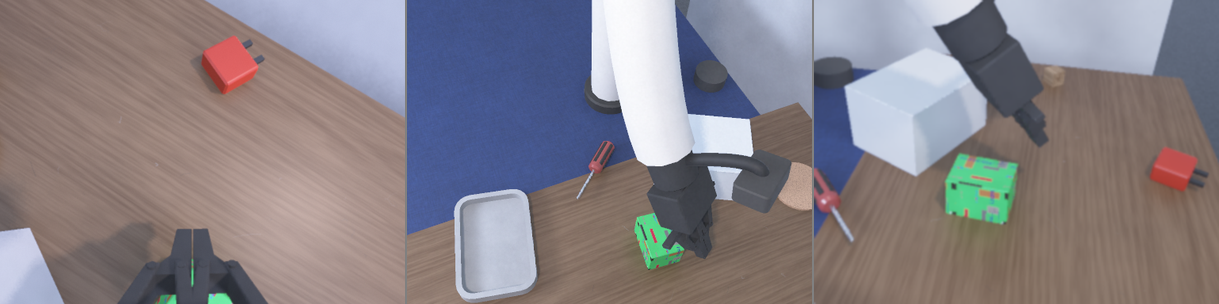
**Please determine how far apart the charger located at (230, 64) and the surface at (124, 219) are.
A. 723mm B. 181mm C. 362mm D. 1443mm**
B

**the surface at (97, 250) further than 100mm from cam
A. No B. Yes**
B

**For this image, is the camera closer to the surface at (124, 219) or not, when compared with the surface at (323, 98)?
A. No B. Yes**
B

**Depth estimate for the charger located at (230, 64), please.
A. 507mm B. 243mm**
B

**If you stretched a string from the surface at (375, 256) straight to the surface at (323, 98), how long would it be?
A. 369mm B. 169mm**
B

**does the camera sit more than 100mm from the surface at (168, 157)
A. No B. Yes**
B

